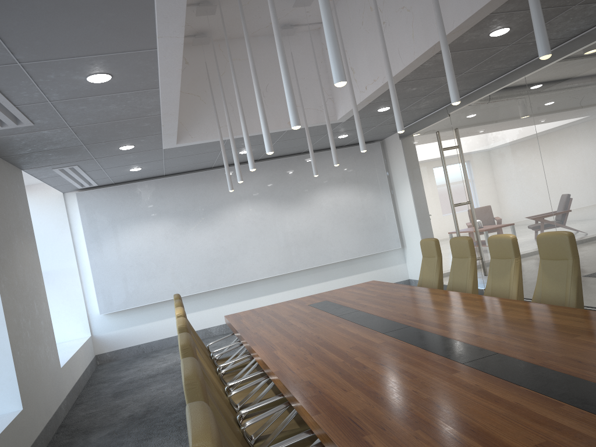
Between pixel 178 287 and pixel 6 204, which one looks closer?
pixel 6 204

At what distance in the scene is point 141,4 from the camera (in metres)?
3.27

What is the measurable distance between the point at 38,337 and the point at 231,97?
4340mm

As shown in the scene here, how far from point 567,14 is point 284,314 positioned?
450 cm

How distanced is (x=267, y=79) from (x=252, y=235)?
151 inches

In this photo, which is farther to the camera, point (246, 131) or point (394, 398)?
point (246, 131)

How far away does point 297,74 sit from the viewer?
27.2 feet

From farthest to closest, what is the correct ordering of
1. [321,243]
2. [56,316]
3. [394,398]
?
[321,243] > [56,316] > [394,398]

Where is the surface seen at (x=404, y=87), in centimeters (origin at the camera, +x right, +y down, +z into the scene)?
(146, -186, 708)

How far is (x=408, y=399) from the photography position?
2.78 metres

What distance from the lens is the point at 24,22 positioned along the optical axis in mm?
3210

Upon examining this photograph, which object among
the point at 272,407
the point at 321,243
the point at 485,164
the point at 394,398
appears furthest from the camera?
the point at 321,243

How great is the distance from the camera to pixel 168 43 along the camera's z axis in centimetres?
395

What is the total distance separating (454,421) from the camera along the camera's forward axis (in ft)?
7.86

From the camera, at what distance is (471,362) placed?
317cm

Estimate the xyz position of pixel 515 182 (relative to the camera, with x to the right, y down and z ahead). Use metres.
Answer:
(3.29, -0.62, 7.80)

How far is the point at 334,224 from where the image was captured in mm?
11455

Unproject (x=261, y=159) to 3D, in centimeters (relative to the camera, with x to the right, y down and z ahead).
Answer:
(-79, -139, 1117)

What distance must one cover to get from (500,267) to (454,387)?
3.12 metres

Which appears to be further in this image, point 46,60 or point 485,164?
point 485,164

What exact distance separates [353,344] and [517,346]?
1325 mm

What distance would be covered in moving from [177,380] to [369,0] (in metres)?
5.98

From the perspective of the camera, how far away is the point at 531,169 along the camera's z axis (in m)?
7.44
